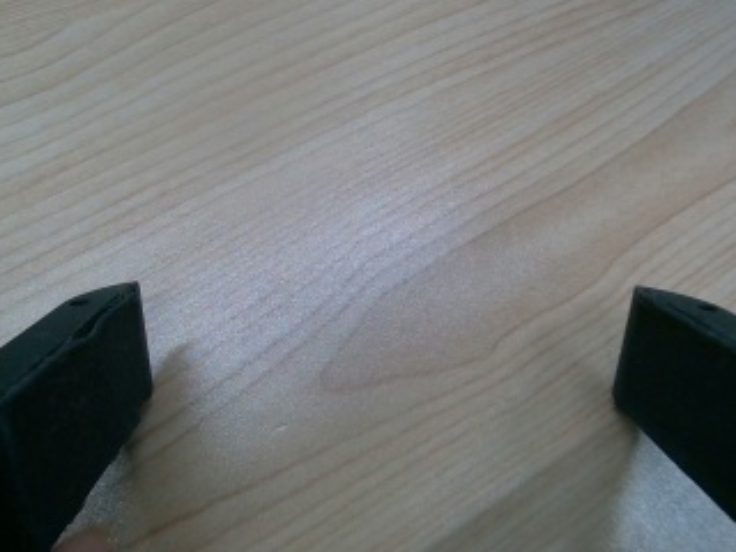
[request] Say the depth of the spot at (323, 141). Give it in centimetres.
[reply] 12.6
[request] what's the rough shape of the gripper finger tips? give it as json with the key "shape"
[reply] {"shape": "blocky"}
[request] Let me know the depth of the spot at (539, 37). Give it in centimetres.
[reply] 14.8
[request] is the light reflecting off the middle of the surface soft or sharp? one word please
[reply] soft
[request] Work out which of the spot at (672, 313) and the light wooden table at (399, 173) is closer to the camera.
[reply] spot at (672, 313)
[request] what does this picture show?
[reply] two dark gripper fingers reach in from the left and right over a bare, light wood-grain surface.
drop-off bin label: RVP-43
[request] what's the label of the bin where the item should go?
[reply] it should go in the bin labelled RVP-43.
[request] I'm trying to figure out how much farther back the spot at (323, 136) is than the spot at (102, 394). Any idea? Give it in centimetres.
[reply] 5.7
